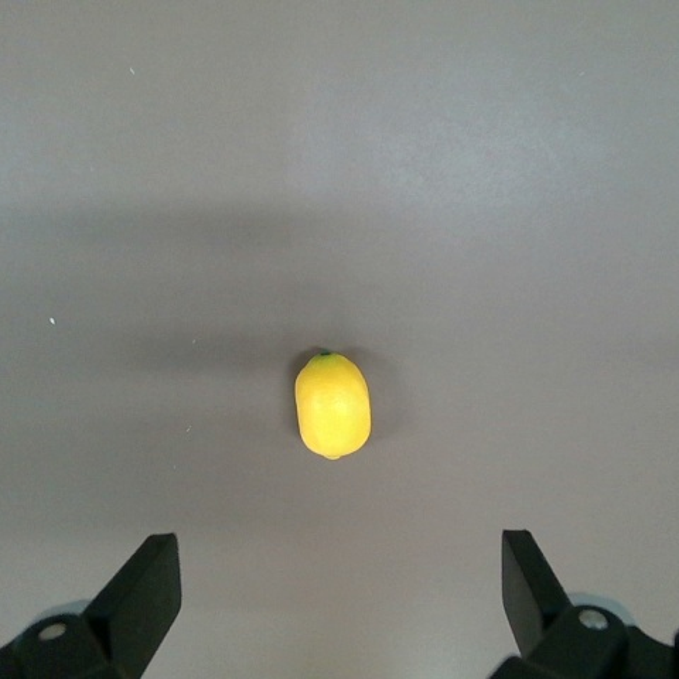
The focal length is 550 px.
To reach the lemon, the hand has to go left.
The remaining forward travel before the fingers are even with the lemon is 26.6 cm.
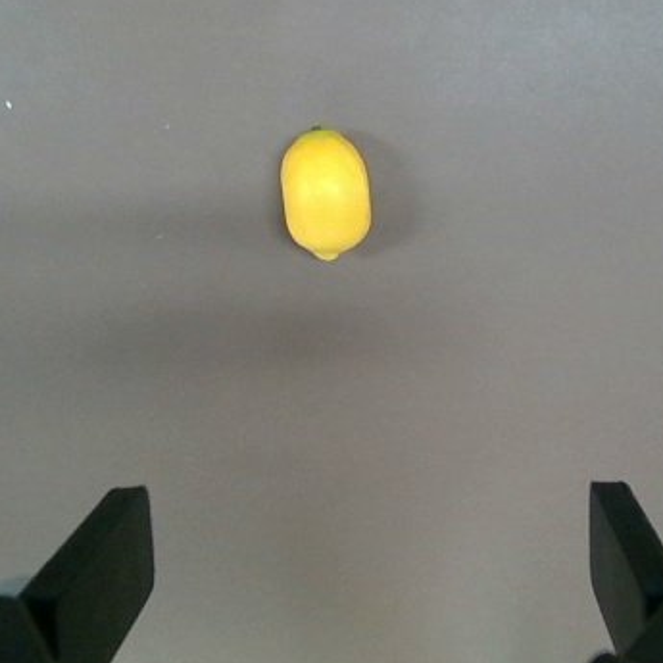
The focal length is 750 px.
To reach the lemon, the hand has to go left.
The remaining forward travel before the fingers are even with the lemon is 34.5 cm.
